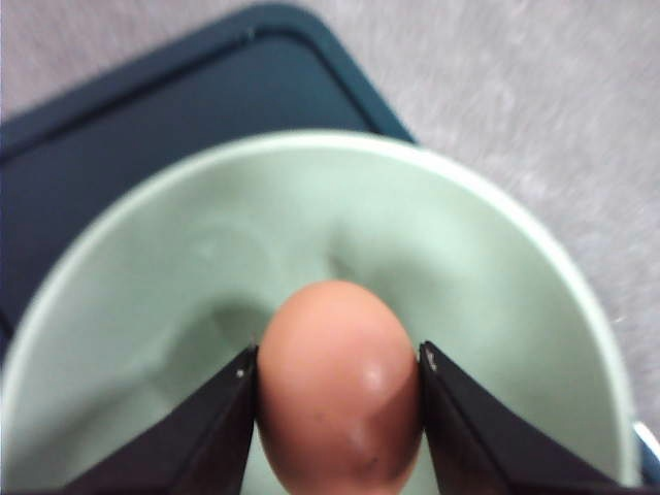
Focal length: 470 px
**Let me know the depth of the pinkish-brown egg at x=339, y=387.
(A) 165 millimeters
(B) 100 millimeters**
B

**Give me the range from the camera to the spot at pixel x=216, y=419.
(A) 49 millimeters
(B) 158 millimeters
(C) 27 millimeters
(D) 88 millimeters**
D

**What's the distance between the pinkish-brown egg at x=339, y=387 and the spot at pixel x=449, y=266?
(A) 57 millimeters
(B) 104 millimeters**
A

